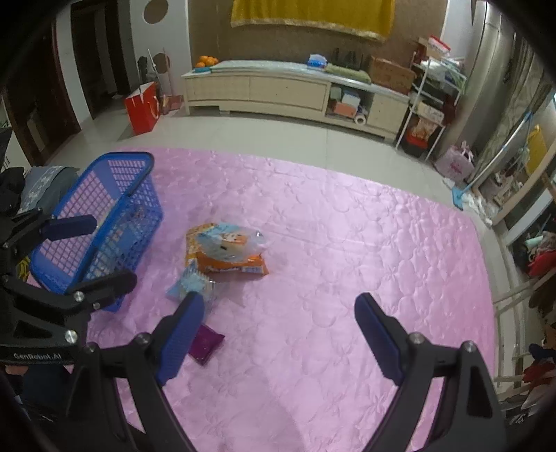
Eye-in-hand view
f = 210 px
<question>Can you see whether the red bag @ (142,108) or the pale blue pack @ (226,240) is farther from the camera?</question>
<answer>The red bag</answer>
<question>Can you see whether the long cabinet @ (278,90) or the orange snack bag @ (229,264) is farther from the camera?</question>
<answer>The long cabinet</answer>
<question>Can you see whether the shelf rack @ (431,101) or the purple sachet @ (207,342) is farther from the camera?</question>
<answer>The shelf rack</answer>
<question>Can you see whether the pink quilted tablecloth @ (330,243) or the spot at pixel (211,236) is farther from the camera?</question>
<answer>The pink quilted tablecloth @ (330,243)</answer>
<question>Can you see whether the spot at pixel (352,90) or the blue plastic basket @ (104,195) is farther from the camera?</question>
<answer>The spot at pixel (352,90)</answer>
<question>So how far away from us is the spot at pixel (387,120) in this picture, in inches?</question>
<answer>About 48.8 inches</answer>
